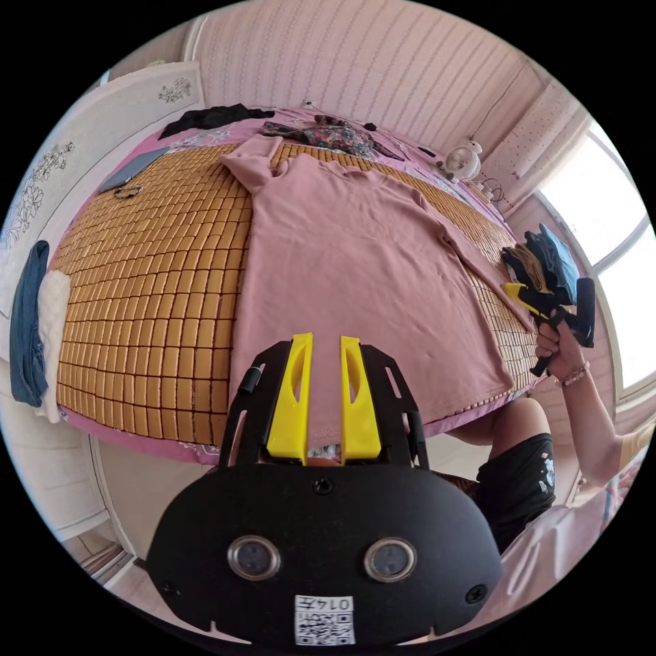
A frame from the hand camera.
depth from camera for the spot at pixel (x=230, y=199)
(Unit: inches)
The depth is 13 inches.
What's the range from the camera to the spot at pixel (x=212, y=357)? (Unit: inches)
Somewhere near 9 inches.
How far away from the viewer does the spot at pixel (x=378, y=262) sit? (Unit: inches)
14 inches, roughly.
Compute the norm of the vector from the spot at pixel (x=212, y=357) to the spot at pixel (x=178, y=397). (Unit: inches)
It comes to 3 inches.
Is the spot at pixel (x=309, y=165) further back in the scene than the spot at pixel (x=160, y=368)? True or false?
True
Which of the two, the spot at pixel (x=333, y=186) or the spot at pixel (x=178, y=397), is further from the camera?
The spot at pixel (x=333, y=186), I'd say.
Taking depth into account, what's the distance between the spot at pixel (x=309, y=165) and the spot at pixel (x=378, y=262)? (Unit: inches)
15 inches
